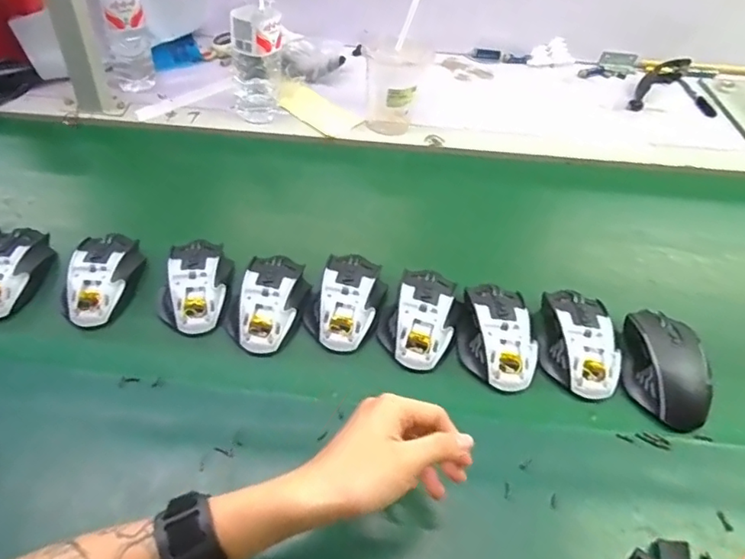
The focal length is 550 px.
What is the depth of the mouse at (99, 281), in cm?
59.0
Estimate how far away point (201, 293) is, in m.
0.570
